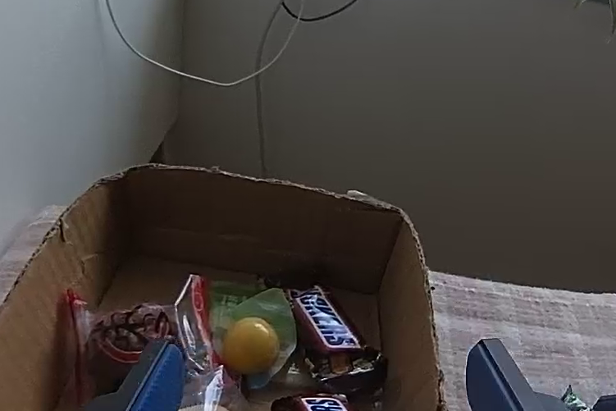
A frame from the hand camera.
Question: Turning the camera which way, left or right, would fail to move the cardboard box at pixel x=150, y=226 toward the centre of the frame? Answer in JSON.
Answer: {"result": "right"}

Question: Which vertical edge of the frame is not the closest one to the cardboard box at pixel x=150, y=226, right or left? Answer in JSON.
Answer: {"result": "right"}

